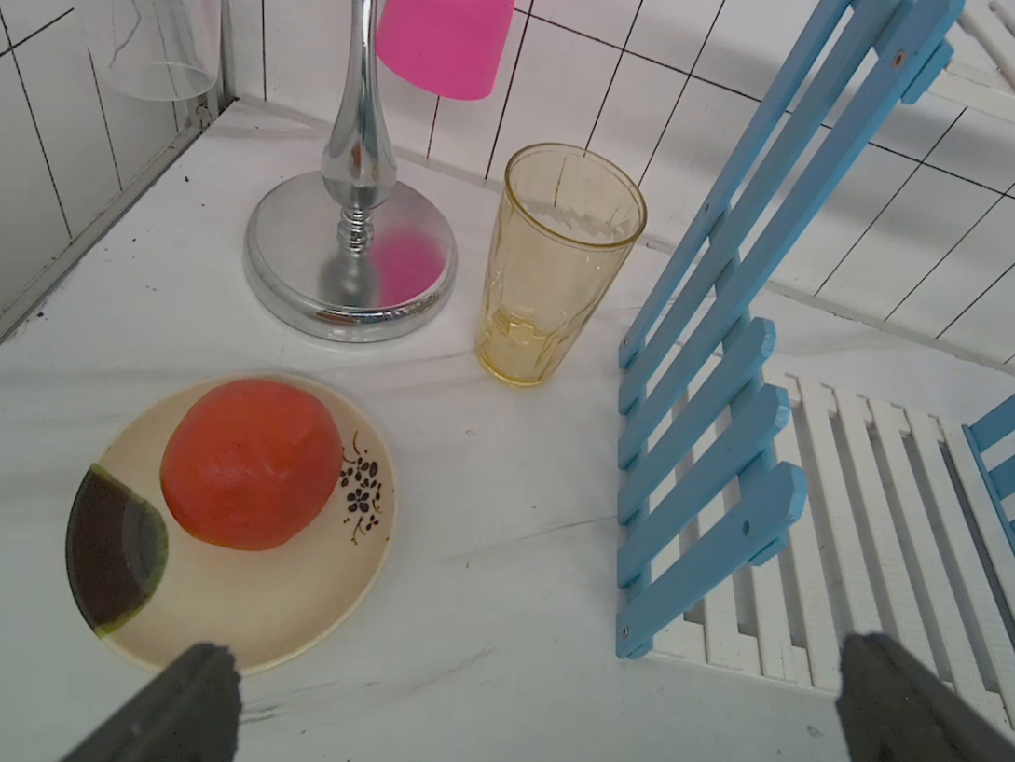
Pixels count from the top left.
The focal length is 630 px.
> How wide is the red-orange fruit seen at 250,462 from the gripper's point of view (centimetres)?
Approximately 8 centimetres
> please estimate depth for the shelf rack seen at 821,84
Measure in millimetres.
Approximately 275 millimetres
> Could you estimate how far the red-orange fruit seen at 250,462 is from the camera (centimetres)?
Approximately 28 centimetres
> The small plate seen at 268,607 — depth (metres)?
Approximately 0.30 metres
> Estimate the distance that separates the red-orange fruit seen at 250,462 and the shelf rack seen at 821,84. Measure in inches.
Approximately 12 inches
